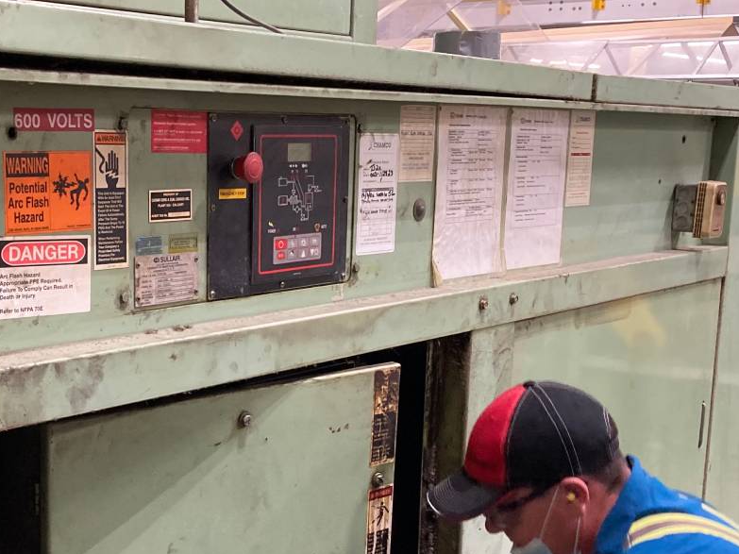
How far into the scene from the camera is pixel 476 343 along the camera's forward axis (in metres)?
1.74

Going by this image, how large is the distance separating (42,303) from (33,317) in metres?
0.02

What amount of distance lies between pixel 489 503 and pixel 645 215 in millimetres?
1032

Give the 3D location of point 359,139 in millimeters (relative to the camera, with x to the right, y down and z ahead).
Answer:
(-17, -182, 1493)

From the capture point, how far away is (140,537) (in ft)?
3.89

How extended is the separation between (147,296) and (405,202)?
0.54 m

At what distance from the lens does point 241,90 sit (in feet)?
4.04

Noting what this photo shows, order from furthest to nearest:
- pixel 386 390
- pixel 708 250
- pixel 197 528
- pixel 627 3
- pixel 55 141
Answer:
pixel 627 3
pixel 708 250
pixel 386 390
pixel 197 528
pixel 55 141

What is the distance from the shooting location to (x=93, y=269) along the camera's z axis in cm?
111

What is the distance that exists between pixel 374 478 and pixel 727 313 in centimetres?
129

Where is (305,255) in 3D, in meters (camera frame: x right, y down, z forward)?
(-0.08, -0.03, 1.41)

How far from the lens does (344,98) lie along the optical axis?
56.7 inches

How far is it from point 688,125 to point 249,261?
1.39m

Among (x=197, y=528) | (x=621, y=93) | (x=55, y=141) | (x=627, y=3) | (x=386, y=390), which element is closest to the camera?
(x=55, y=141)

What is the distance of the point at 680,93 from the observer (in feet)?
7.41

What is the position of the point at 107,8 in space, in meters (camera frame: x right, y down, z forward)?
(-0.32, -0.33, 1.35)

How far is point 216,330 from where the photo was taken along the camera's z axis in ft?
4.02

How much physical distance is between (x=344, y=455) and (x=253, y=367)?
0.29 metres

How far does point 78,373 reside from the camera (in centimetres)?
104

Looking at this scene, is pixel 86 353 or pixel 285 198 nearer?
pixel 86 353

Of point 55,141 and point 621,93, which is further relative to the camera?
point 621,93

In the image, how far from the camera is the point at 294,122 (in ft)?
4.47
